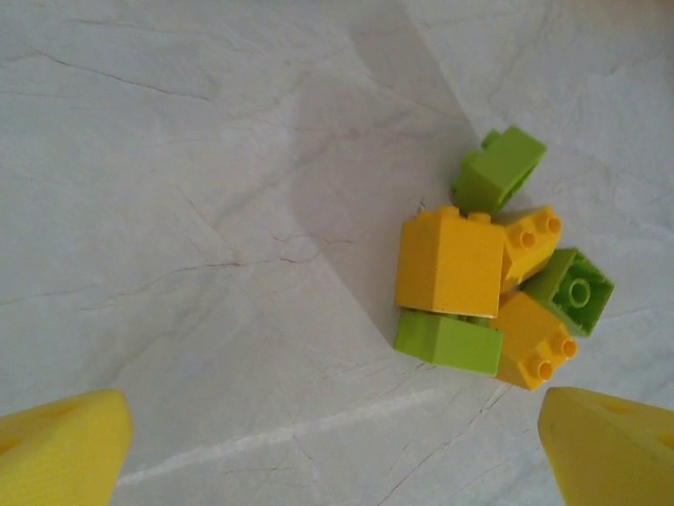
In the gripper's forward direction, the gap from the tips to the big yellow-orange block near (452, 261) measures 77 mm.
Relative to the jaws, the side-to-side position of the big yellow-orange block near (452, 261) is 47 mm to the right.
